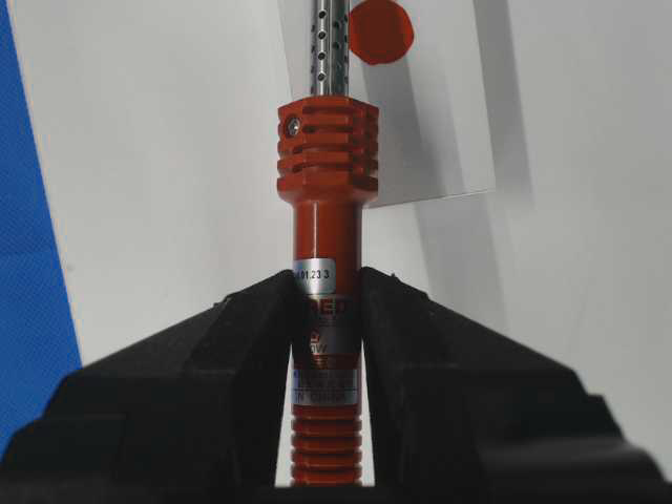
sensor-to-surface at [603, 86] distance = 212 mm
depth to the surface at [383, 148] = 196 mm
distance camera to the surface at [187, 266] = 220 mm
